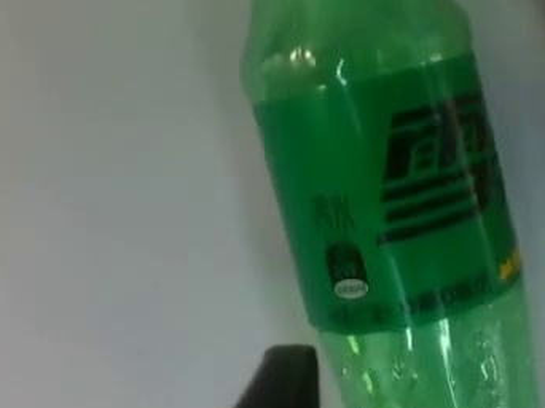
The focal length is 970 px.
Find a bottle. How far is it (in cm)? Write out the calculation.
Position in the image: (360, 78)
Opposite edges: (267, 166), (485, 115)
Span in pixels = √((485 - 267)² + (166 - 115)²) = 224 px
Physical span ≈ 5.5 cm
Depth = focal length × physical span / span in pixels = 970 × 5.5 / 224 = 23.8 cm
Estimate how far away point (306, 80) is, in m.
0.23
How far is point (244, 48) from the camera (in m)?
0.28
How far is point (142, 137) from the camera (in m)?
0.27
